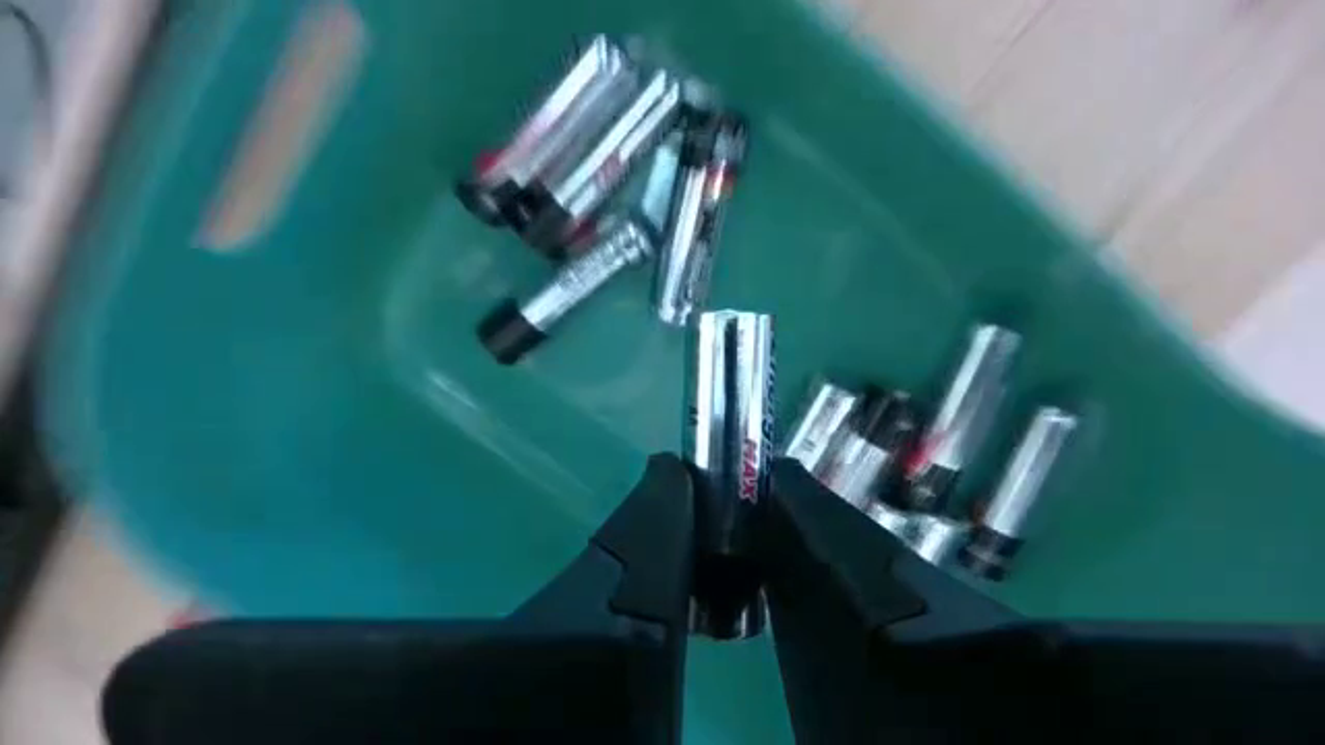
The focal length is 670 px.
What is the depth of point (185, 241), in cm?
17.6
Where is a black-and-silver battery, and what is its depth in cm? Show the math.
Pixel: (729, 369)
Edge pixels: (720, 638), (732, 311)
Size in the image = sqrt((732 - 720)^2 + (638 - 311)^2) = 327 px
True size ≈ 4.8 cm
Depth = focal length * true size / size in the image = 670 * 4.8 / 327 = 9.8 cm
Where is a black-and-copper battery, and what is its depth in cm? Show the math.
Pixel: (715, 131)
Edge pixels: (678, 325), (720, 112)
Size in the image = sqrt((720 - 678)^2 + (325 - 112)^2) = 217 px
True size ≈ 5.2 cm
Depth = focal length * true size / size in the image = 670 * 5.2 / 217 = 16.1 cm
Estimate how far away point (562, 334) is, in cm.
18.0
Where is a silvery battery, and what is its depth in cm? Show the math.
Pixel: (955, 435)
Edge pixels: (915, 510), (1006, 329)
Size in the image = sqrt((1006 - 915)^2 + (510 - 329)^2) = 203 px
True size ≈ 5.1 cm
Depth = focal length * true size / size in the image = 670 * 5.1 / 203 = 16.8 cm
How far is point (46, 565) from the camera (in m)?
0.223
